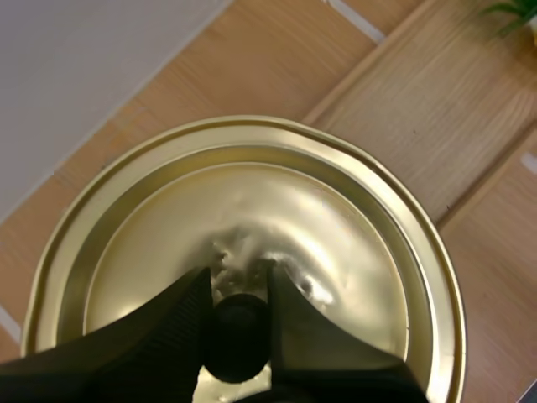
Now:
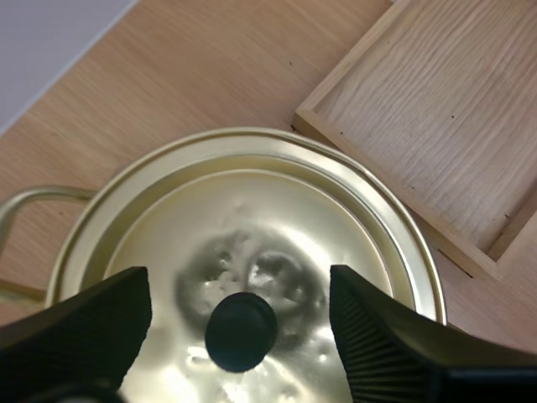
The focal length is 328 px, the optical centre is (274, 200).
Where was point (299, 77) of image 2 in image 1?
[304, 99]
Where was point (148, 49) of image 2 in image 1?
[198, 75]
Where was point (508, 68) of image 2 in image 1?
[461, 98]
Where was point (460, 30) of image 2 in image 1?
[426, 68]
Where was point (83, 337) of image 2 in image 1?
on the gripper
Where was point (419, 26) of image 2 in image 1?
[395, 64]
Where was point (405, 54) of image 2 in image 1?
[383, 85]
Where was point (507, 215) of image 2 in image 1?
[450, 207]
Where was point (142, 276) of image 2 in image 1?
on the gripper
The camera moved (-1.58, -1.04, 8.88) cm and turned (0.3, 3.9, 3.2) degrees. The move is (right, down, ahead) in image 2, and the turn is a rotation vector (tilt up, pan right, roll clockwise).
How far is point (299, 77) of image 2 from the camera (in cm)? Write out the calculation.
Same point in image 1: (304, 99)
Lens distortion: small
Without the rotation = (304, 99) rotated by (-0.3, -3.9, -3.2) degrees = (276, 100)
Disparity in x = 276 - 299 = -23 px
Pixels from centre = 276 - 274 = 2 px
Depth = (focal length * move right - pixels from centre * move ahead) / disparity = (328 * (-1.58) - 2 * 8.88) / (-23) = (-518.24 - 17.76) / (-23) = -536 / (-23) = 23.3 cm
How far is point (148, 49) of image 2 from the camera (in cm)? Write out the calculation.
Same point in image 1: (198, 75)
Lens distortion: small
Without the rotation = (198, 75) rotated by (-0.3, -3.9, -3.2) degrees = (167, 80)
Disparity in y = 80 - 49 = 31 px
Pixels from centre = 80 - 200 = -120 px
Depth = (focal length * move down - pixels from centre * move ahead) / disparity = (328 * (-1.04) - (-120) * 8.88) / 31 = (-341.12 - (-1065.6)) / 31 = 724.48 / 31 = 23.4 cm
